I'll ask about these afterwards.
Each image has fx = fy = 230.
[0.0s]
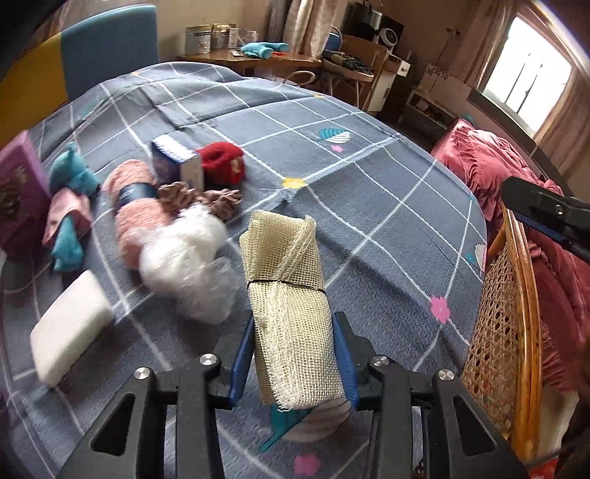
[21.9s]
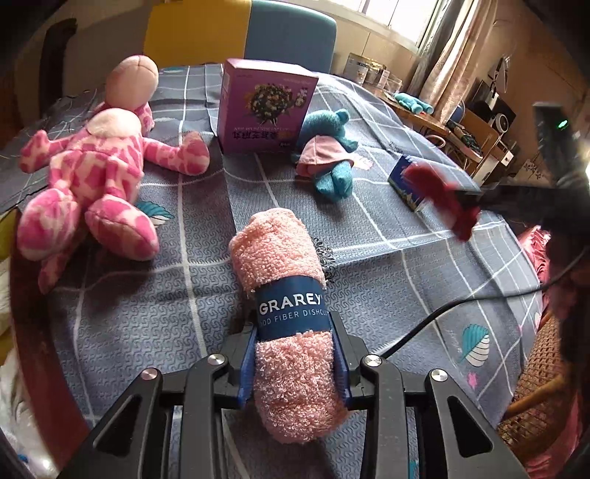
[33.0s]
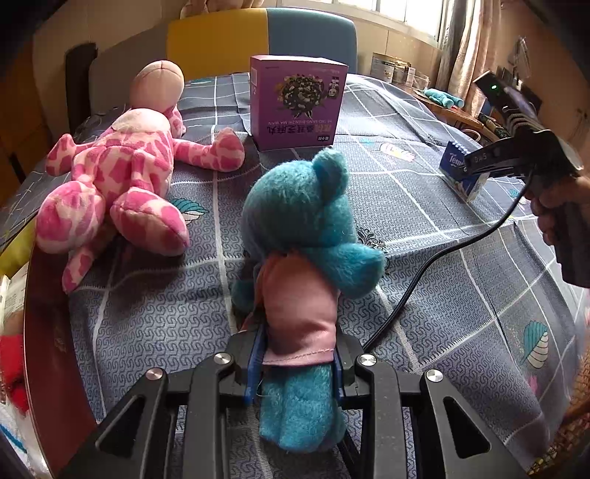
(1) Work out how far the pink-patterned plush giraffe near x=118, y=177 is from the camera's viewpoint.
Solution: Around 120 mm.
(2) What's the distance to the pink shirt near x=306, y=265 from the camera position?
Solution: Around 101 mm.
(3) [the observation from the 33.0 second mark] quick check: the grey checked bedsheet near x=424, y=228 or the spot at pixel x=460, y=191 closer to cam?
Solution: The grey checked bedsheet near x=424, y=228.
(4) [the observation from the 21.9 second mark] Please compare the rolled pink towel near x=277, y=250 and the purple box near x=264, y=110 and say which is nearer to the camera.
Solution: The rolled pink towel.
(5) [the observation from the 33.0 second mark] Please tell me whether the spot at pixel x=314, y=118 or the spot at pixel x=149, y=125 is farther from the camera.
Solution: The spot at pixel x=314, y=118.
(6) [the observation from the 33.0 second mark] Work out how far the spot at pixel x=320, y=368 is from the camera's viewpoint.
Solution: Around 82 mm.
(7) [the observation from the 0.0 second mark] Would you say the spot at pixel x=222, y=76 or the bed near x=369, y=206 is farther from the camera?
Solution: The spot at pixel x=222, y=76.
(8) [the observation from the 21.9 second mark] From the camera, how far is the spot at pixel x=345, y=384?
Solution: Around 72 mm.
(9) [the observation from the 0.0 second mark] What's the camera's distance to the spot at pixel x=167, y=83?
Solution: Around 305 mm.
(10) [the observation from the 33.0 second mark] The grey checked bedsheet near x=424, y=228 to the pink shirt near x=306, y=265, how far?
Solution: Around 148 mm.
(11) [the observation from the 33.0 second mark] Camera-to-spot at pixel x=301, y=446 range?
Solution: Around 65 mm.
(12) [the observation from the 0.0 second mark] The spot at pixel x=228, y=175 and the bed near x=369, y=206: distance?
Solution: Around 159 mm.
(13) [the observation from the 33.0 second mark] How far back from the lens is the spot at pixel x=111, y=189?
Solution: Around 120 mm.
